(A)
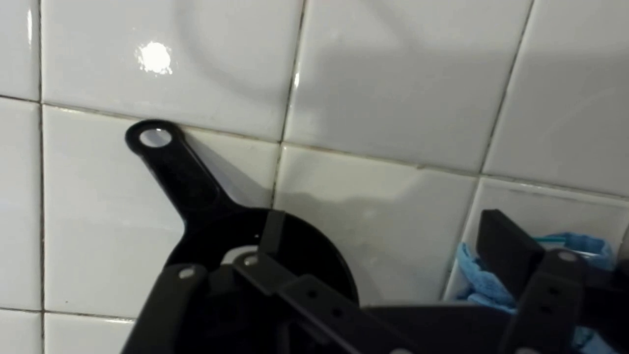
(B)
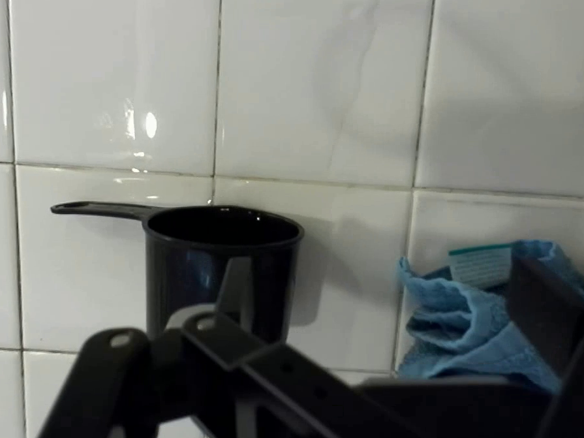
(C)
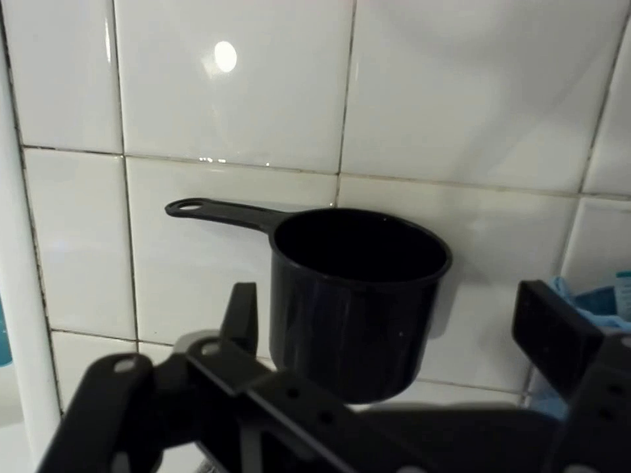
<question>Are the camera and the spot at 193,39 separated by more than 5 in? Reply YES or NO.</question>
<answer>YES</answer>
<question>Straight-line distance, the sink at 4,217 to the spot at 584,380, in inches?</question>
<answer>11.1 in</answer>
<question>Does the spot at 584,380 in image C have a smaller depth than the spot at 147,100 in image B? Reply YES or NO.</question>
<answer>YES</answer>
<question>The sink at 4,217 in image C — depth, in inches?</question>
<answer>10.3 in</answer>
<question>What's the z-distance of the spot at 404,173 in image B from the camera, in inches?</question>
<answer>10.4 in</answer>
